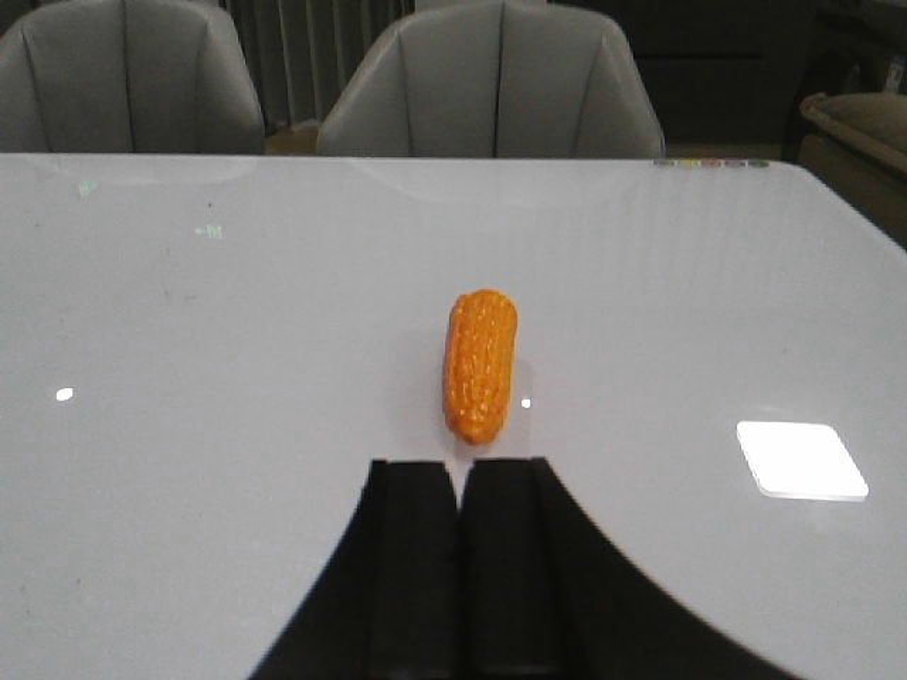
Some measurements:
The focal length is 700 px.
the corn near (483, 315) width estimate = 4 cm
